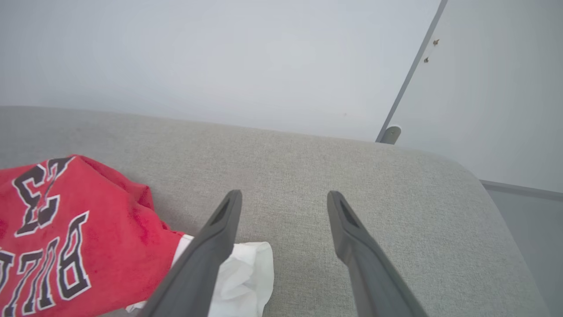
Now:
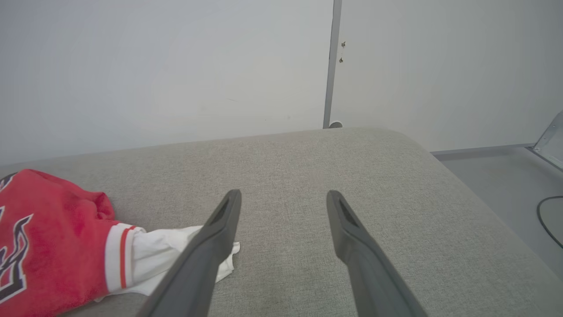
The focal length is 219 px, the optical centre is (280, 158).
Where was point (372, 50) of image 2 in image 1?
[468, 57]
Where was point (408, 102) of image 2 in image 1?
[486, 124]
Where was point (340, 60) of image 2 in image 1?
[426, 59]
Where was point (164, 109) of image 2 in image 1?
[214, 80]
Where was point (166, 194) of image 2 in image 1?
[205, 200]
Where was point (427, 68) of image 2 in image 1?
[526, 92]
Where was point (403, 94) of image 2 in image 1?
[484, 114]
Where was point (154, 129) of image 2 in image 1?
[200, 97]
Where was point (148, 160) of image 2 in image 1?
[192, 147]
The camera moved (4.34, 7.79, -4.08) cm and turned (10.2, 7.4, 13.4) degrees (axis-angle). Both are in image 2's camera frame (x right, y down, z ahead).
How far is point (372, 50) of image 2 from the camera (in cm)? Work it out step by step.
In image 1: (468, 57)
Lens distortion: too large to triangulate
Estimated depth ≈ 58.7 cm
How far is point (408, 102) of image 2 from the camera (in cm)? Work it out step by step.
In image 1: (486, 124)
Lens distortion: too large to triangulate
Estimated depth ≈ 69.9 cm
